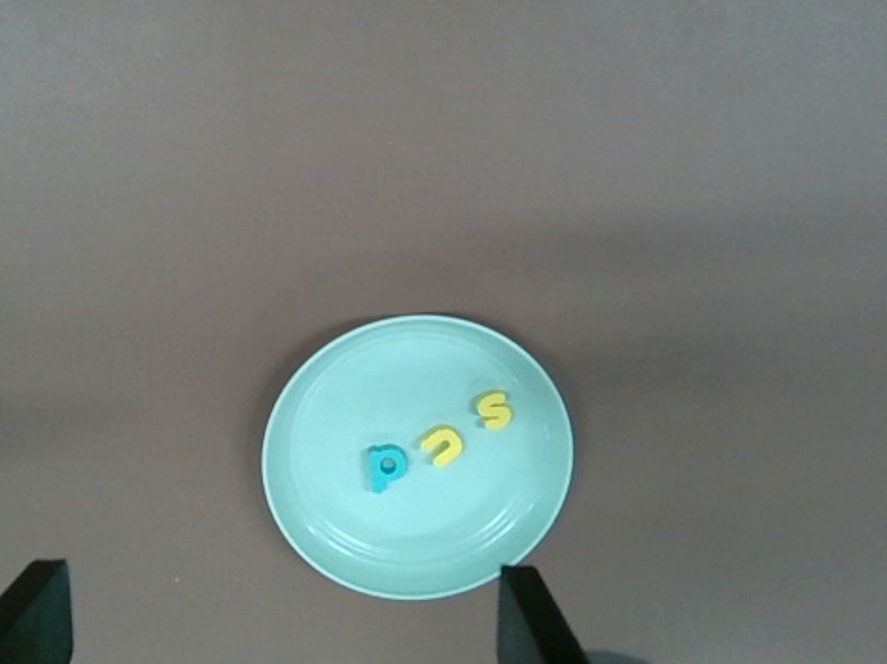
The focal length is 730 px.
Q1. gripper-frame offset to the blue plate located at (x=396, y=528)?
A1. Shift 5.3 centimeters right, 12.4 centimeters down and 32.3 centimeters forward.

